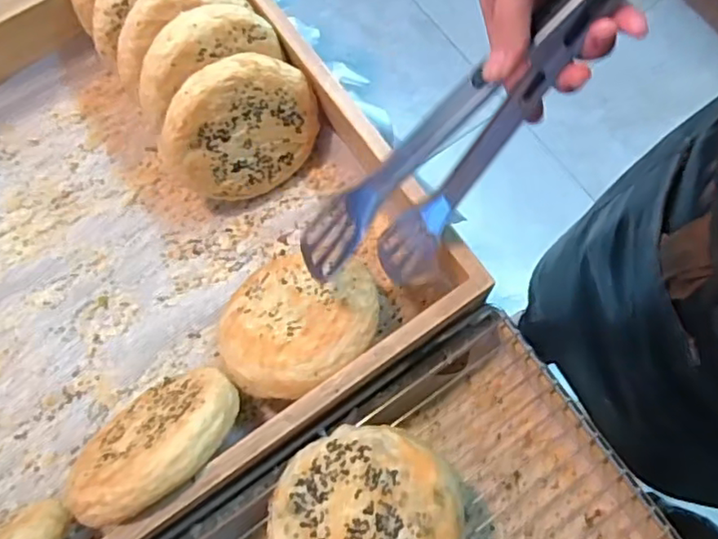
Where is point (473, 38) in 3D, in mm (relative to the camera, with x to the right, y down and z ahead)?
(290, -583, 1524)

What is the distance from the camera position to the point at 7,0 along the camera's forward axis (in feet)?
1.68

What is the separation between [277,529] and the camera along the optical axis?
389mm

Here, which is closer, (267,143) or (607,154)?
(267,143)

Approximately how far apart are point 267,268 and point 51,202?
0.21 m

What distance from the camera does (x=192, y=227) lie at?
0.53 m

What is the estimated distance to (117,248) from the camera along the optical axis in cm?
52.8

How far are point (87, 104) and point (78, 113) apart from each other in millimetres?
12

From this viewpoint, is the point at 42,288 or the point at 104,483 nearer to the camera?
the point at 104,483

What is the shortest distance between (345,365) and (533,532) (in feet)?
0.62

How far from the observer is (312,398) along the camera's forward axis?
15.91 inches

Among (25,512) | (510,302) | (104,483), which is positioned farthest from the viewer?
(510,302)

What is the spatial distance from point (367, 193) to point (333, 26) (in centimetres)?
130.6

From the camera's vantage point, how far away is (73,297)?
520 mm

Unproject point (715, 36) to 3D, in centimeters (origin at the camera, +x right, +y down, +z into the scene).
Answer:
(87.1, -56.8, 143.2)

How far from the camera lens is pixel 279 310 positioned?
451 millimetres

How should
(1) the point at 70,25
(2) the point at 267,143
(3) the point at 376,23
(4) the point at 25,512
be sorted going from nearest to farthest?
1. (4) the point at 25,512
2. (2) the point at 267,143
3. (1) the point at 70,25
4. (3) the point at 376,23

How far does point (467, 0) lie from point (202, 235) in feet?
4.18

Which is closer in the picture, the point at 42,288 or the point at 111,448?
the point at 111,448

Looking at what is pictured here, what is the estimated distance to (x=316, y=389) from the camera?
0.41 meters

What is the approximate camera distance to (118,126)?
0.56 meters

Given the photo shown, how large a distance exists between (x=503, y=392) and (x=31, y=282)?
0.39 metres

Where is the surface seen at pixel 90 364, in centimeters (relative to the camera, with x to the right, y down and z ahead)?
(-20.8, 7.3, 50.5)
